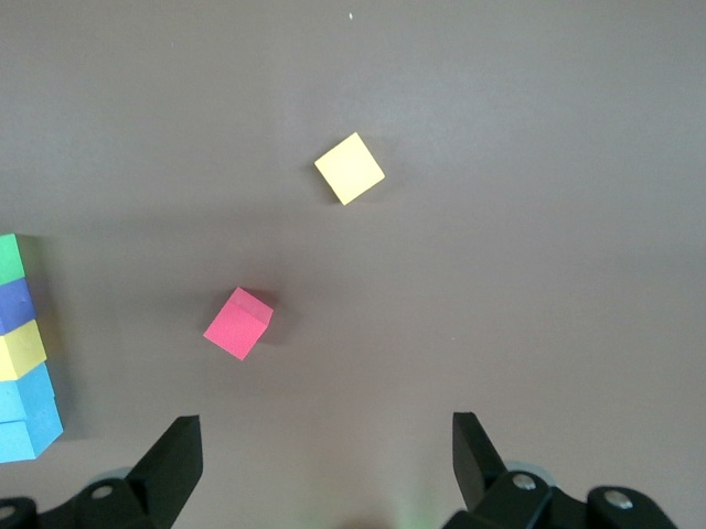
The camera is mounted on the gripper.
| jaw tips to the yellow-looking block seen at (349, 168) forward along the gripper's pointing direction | 14.1 inches |
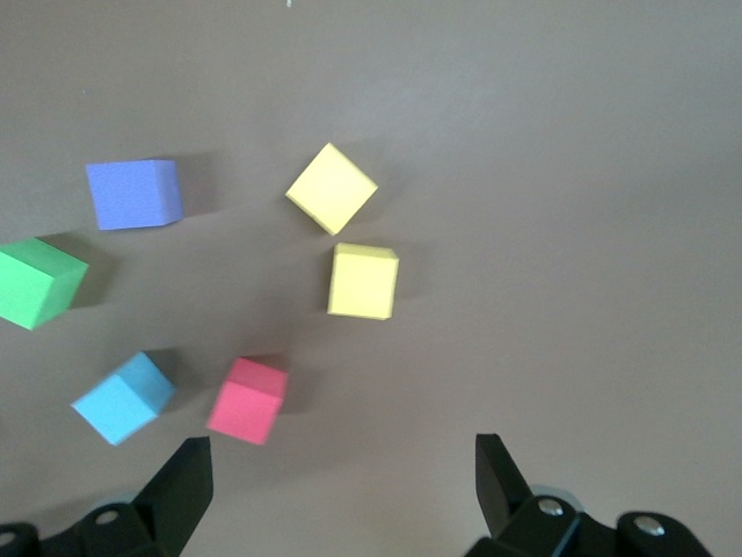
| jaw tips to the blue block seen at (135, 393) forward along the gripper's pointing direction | 11.2 inches |
